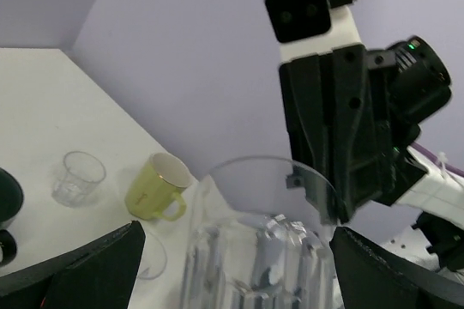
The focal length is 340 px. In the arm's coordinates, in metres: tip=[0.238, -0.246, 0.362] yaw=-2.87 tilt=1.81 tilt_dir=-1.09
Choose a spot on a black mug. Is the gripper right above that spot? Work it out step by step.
Black mug: at (0, 197)
Where the gripper would land: (236, 231)
Gap right in the picture ≈ -0.152 m
Gap up in the picture ≈ 0.208 m
Picture right, in the arm's axes = (cos(yaw), sin(yaw)) = (cos(-2.87), sin(-2.87)) = (-0.963, -0.268)
Picture up, in the arm's axes = (-sin(yaw), cos(yaw)) = (0.268, -0.963)
Move = gap right · picture right + gap up · picture up = -0.152 · (-0.963, -0.268) + 0.208 · (0.268, -0.963) = (0.202, -0.160) m
New position = tip + move = (0.238, -0.246) + (0.202, -0.160) = (0.440, -0.406) m
Distance to move = √(0.202² + (-0.160)²) = 0.258 m
Lined up (within 0.02 m)? 0.258 ≥ 0.02, so no
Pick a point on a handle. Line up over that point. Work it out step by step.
Handle: at (3, 236)
Where the gripper would land: (236, 231)
Gap right in the picture ≈ -0.118 m
Gap up in the picture ≈ 0.151 m
Picture right, in the arm's axes = (cos(yaw), sin(yaw)) = (cos(-2.87), sin(-2.87)) = (-0.963, -0.268)
Picture up, in the arm's axes = (-sin(yaw), cos(yaw)) = (0.268, -0.963)
Move = gap right · picture right + gap up · picture up = -0.118 · (-0.963, -0.268) + 0.151 · (0.268, -0.963) = (0.154, -0.114) m
New position = tip + move = (0.238, -0.246) + (0.154, -0.114) = (0.392, -0.360) m
Distance to move = √(0.154² + (-0.114)²) = 0.192 m
Lined up before the move (within 0.02 m)? 0.192 ≥ 0.02, so no
